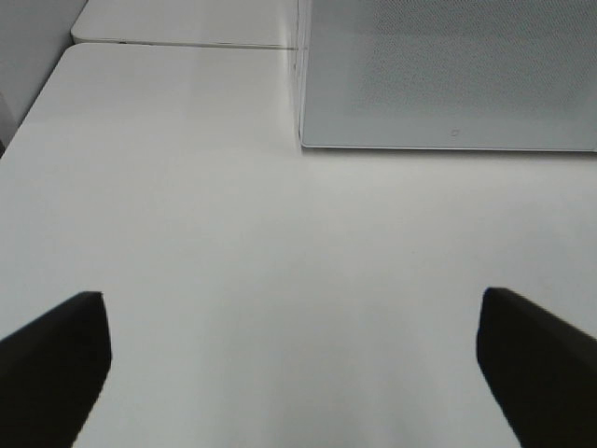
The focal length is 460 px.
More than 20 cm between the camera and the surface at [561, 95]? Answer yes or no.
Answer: yes
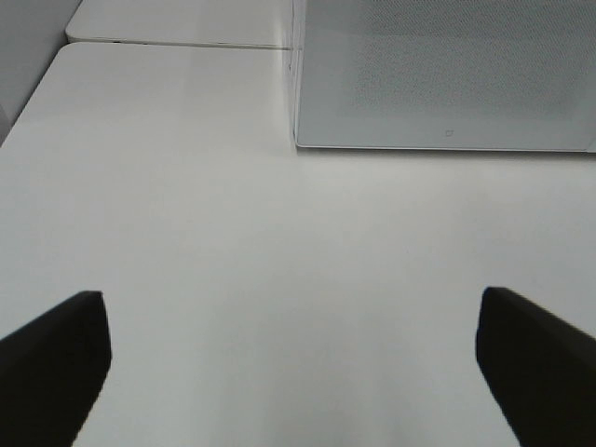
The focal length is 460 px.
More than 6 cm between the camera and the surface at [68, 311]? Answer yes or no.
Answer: yes
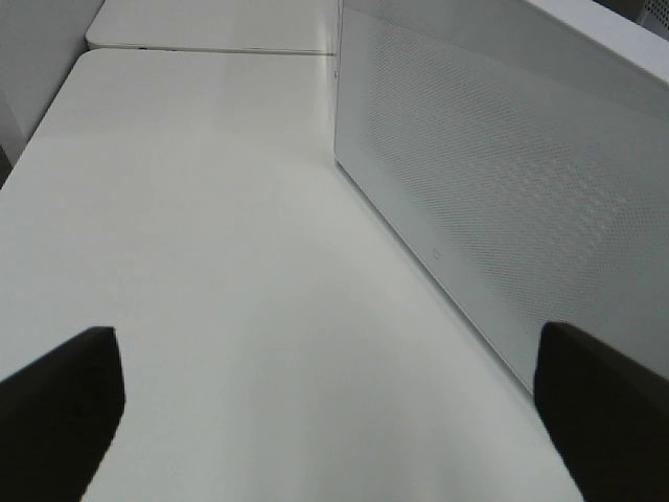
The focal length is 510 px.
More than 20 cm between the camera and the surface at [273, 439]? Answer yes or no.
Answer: yes
